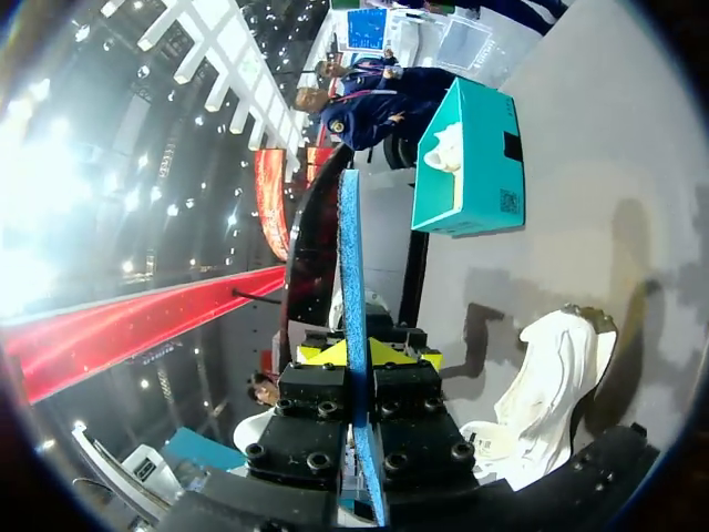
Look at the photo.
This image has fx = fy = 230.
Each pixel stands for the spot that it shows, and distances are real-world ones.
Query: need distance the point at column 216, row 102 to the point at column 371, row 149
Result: 499 centimetres
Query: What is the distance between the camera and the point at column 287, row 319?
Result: 282 centimetres
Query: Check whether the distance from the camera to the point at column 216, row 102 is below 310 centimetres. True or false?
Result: false
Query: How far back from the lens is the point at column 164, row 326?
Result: 393 centimetres
